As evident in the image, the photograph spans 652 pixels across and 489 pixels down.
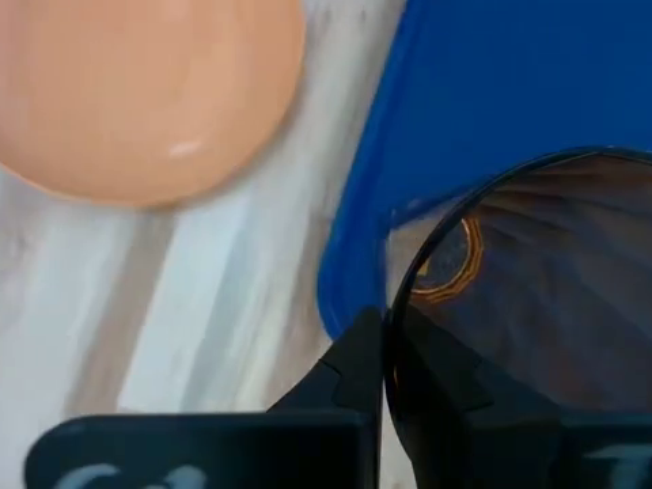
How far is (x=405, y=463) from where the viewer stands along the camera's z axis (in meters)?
0.34

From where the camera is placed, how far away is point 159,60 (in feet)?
1.11

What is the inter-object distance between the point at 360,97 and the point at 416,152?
6.1 cm

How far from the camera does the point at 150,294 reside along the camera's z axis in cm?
33.6

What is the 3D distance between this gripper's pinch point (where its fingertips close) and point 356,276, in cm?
22.9

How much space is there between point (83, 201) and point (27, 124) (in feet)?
0.27

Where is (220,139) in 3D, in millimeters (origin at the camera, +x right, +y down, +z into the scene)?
(-78, -79, 333)

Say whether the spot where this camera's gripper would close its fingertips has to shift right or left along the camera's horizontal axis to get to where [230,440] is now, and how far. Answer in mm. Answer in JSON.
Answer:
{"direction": "left", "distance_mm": 23}

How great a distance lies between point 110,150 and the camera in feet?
1.08

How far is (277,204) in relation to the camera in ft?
1.11

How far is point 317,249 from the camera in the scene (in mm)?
340

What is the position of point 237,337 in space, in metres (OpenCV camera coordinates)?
(-0.067, 0.071, 0.338)

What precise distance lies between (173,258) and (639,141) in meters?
0.39

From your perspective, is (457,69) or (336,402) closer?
(336,402)

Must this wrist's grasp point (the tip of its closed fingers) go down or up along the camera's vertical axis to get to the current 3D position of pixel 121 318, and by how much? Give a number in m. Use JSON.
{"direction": "down", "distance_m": 0.035}

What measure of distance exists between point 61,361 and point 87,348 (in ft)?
0.07

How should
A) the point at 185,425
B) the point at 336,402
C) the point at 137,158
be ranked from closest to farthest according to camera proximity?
the point at 185,425 < the point at 336,402 < the point at 137,158

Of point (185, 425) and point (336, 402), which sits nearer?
point (185, 425)

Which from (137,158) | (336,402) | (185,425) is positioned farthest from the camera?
(137,158)

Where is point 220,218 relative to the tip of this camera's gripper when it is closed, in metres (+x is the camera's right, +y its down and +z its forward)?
(-0.095, -0.040, 0.229)

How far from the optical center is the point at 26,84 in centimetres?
33.4

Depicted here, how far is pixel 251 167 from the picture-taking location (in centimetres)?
33.9

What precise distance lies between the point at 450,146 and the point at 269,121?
0.466ft

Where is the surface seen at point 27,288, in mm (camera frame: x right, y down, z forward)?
(-221, 33, 334)

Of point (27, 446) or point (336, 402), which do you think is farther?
point (27, 446)

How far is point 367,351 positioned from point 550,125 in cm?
34.2

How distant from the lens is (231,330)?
0.34 metres
